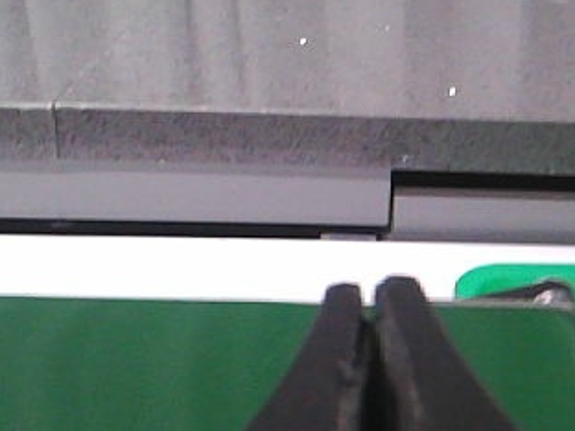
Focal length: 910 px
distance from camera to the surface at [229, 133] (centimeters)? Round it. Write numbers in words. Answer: Sixty centimetres
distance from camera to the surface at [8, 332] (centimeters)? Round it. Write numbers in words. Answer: Forty-two centimetres
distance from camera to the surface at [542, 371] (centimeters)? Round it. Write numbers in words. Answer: Thirty-nine centimetres
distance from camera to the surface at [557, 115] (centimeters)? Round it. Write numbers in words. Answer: Fifty-nine centimetres
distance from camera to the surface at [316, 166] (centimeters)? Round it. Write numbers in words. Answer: Sixty-one centimetres
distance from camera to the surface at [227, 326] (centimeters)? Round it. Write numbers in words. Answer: Forty-two centimetres
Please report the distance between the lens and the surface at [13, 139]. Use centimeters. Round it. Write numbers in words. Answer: Sixty-one centimetres
